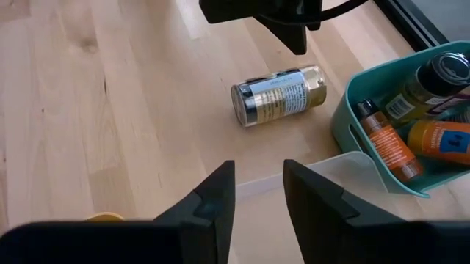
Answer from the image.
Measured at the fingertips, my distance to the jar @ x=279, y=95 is 20 centimeters.
